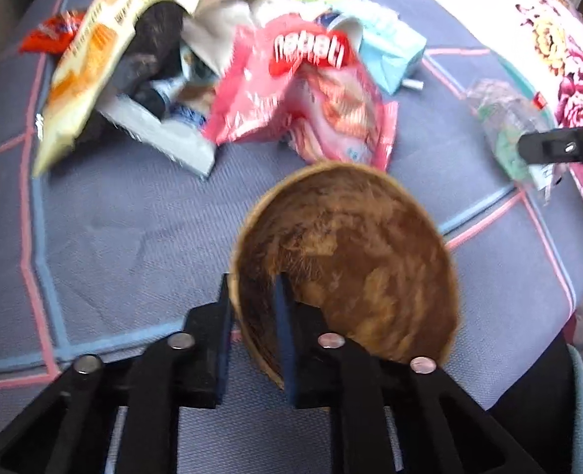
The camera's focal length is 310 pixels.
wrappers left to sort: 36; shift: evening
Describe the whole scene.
A round brown bowl or dish rests on a dark blue cloth with pale blue and reddish stripes. Crumpled shiny wrappers in pink, yellow, black, white and light blue are piled beyond it, with another wrapper off to the right. Black gripper parts with rounded bumps reach in from the bottom edge.
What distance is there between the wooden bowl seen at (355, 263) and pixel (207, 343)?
The distance is about 83 mm.
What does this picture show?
It shows an empty-looking brown bowl on a striped dark blue cloth, with colorful crumpled wrappers around it and black gripper parts in the foreground.
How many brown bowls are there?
One
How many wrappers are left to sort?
36 wrappers
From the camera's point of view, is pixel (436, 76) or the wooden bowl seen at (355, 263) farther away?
That would be pixel (436, 76).
